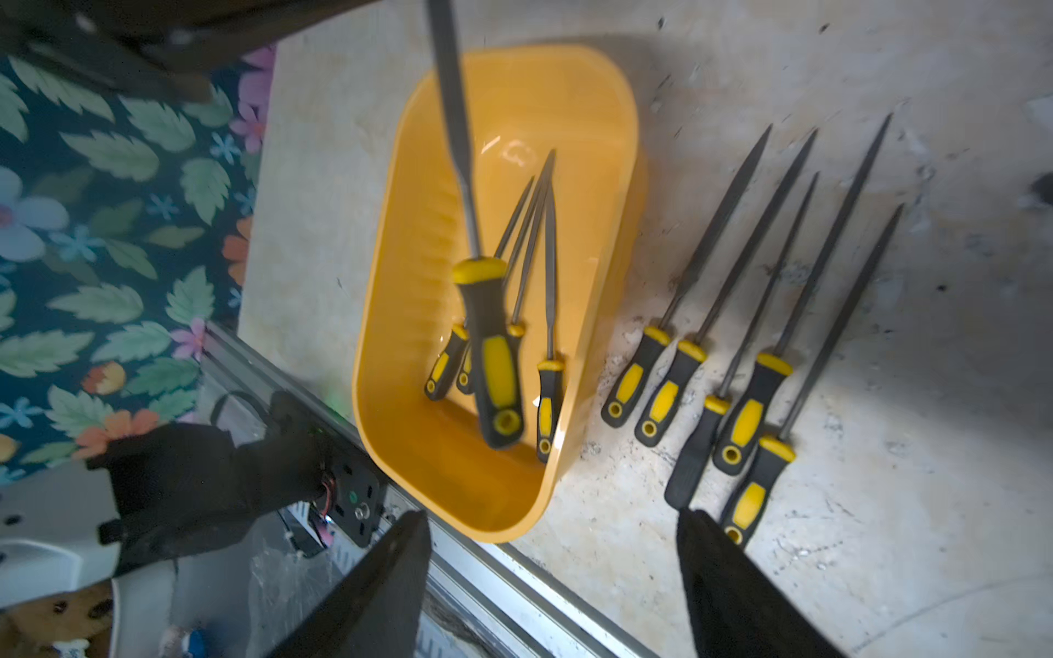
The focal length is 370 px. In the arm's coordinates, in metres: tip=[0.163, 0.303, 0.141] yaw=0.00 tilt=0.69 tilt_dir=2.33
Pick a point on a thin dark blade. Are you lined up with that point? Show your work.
Thin dark blade: at (740, 181)
Going straight down, the gripper lands at: (661, 427)
Gap right in the picture ~ 0.038 m
Gap up in the picture ~ 0.125 m
Picture right, in the arm's axes = (cos(yaw), sin(yaw)) = (cos(0.00), sin(0.00)) = (1.000, 0.000)
Picture up, in the arm's axes = (-sin(yaw), cos(yaw)) = (0.000, 1.000)
Move = gap right * picture right + gap up * picture up = 0.038 * (1.000, 0.000) + 0.125 * (0.000, 1.000) = (0.038, 0.125) m
New position = tip + move = (0.163, 0.303) + (0.038, 0.125) = (0.201, 0.428) m
Length of the move = sqrt(0.038**2 + 0.125**2) = 0.131 m
Lined up (within 0.02 m)? 0.131 >= 0.02, so no
